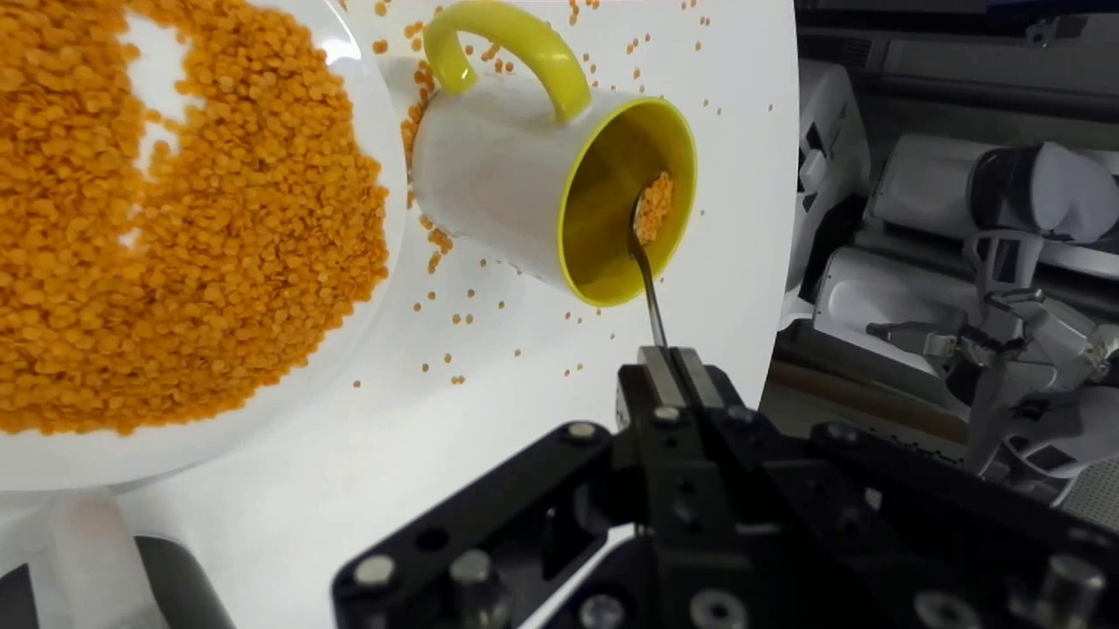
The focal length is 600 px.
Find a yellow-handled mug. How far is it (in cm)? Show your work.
Pixel: (538, 160)
Edge pixels: (494, 250), (582, 74)
Span in pixels = √((582 − 494)² + (250 − 74)²) = 197 px
True span ≈ 7.4 cm
Distance = focal length × true span / span in pixels = 600 × 7.4 / 197 = 22.5 cm
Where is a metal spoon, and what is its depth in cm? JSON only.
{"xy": [631, 237], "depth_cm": 25.6}
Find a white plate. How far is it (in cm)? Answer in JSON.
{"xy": [59, 461], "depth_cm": 19.4}
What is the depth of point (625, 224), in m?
0.269
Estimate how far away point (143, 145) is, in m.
0.186
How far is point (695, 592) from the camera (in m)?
0.073
